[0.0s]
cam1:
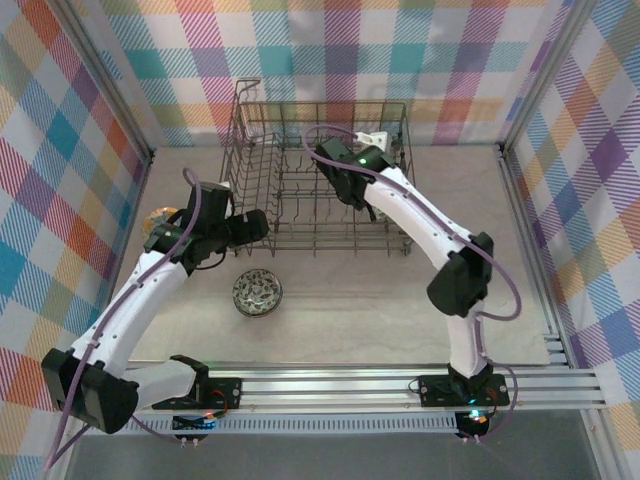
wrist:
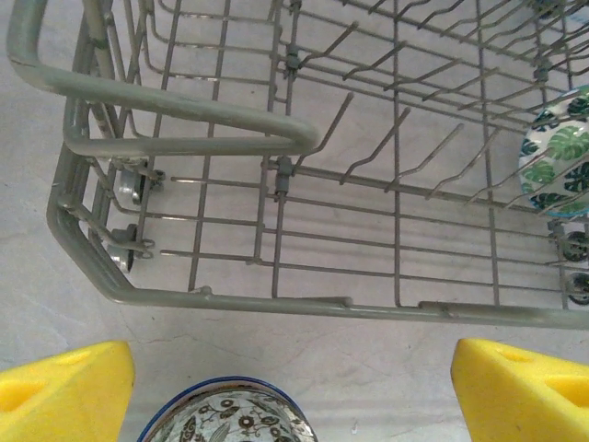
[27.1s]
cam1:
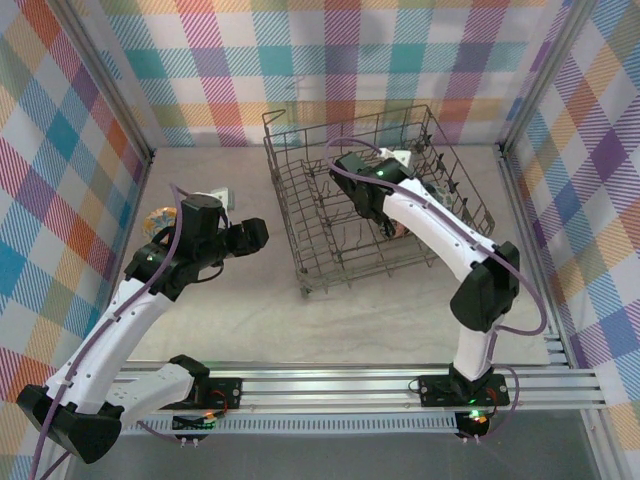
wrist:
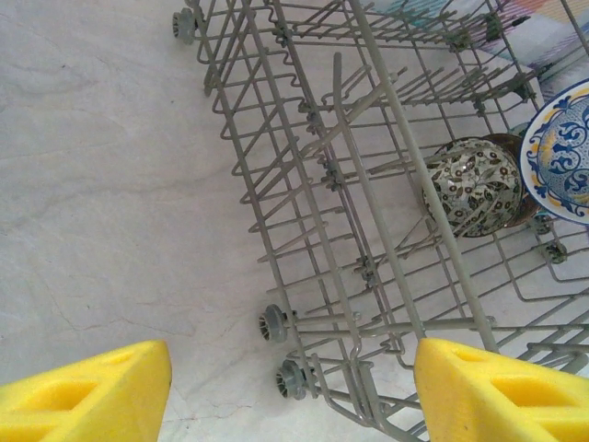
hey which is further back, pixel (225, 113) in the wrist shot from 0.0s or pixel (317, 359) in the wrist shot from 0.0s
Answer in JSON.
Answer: {"result": "pixel (317, 359) in the wrist shot from 0.0s"}
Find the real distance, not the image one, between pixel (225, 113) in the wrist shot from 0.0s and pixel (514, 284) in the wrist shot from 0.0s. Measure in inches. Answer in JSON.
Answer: {"result_in": 16.3}
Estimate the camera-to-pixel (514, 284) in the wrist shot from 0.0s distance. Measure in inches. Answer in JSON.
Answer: {"result_in": 15.4}
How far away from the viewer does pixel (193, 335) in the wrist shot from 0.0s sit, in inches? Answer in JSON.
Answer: {"result_in": 11.1}
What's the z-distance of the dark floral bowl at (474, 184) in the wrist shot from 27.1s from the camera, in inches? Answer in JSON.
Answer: {"result_in": 16.0}
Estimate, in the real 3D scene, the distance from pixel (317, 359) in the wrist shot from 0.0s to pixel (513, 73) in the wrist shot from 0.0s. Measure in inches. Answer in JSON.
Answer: {"result_in": 16.4}
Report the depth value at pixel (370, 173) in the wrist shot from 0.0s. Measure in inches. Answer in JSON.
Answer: {"result_in": 14.3}
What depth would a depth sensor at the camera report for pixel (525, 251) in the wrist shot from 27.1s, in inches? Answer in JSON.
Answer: {"result_in": 20.7}
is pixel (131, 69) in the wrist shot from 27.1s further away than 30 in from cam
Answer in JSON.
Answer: {"result": false}
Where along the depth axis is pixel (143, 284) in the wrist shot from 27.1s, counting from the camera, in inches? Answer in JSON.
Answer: {"result_in": 12.5}
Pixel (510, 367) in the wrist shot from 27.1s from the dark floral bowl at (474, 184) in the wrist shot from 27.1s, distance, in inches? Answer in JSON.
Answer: {"result_in": 15.0}
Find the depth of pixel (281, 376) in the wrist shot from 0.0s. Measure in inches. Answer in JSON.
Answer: {"result_in": 11.7}
